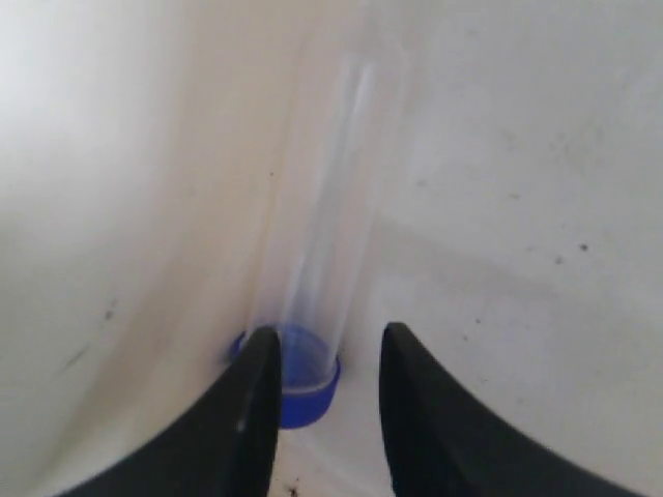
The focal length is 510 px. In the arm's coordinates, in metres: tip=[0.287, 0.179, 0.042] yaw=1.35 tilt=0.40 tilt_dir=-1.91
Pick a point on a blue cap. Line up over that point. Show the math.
Blue cap: at (309, 405)
Spot straight below the gripper: (378, 294)
Offset right in the picture ~ -0.016 m
Offset up in the picture ~ -0.034 m
Picture right, in the arm's axes = (cos(yaw), sin(yaw)) = (cos(1.35), sin(1.35)) = (0.219, 0.976)
Picture up, in the arm's axes = (-sin(yaw), cos(yaw)) = (-0.976, 0.219)
Move = offset right * picture right + offset up * picture up = -0.016 * (0.219, 0.976) + (-0.034) * (-0.976, 0.219) = (0.030, -0.023) m
Goal = tip + move = (0.287, 0.179) + (0.030, -0.023) = (0.317, 0.156) m
Length of the move = sqrt(0.030**2 + (-0.023)**2) = 0.038 m
Lined up before the move (within 0.02 m)? 0.038 >= 0.02, so no
